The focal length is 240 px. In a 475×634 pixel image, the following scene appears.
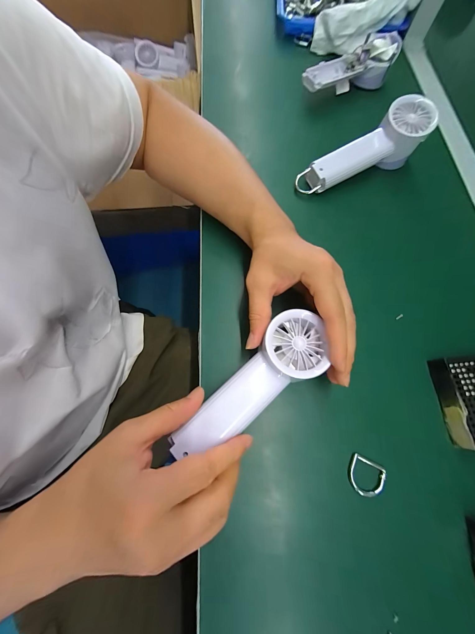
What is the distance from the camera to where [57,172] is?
22.3 centimetres

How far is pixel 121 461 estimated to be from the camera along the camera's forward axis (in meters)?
0.163

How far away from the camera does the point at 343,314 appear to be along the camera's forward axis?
21.0 centimetres

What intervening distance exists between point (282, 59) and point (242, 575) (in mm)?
830

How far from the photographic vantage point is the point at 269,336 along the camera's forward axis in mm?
224

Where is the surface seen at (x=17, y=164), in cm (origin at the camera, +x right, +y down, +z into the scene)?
(-17.0, -11.9, 18.9)

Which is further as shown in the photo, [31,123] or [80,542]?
[31,123]

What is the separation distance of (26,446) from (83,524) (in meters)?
0.149

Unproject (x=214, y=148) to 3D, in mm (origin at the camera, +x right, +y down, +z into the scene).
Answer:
(-27, -199, 287)

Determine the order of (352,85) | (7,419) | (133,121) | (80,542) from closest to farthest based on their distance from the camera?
(80,542)
(7,419)
(133,121)
(352,85)

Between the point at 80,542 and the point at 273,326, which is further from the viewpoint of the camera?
the point at 273,326

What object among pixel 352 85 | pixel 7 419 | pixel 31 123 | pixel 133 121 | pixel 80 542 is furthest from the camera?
pixel 352 85

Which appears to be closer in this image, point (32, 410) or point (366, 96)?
point (32, 410)

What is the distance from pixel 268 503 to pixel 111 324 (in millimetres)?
307

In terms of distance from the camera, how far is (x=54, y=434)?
0.291 meters

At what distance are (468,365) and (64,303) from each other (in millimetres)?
442

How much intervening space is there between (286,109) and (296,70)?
80mm

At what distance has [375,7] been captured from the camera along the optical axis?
0.431 metres

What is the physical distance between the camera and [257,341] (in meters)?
0.232

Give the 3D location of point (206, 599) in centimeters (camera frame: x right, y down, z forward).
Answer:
(-2.7, 24.0, 20.7)

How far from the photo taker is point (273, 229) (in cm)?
25.3

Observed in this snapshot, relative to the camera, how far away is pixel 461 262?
0.394 meters

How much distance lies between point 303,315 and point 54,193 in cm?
25.8
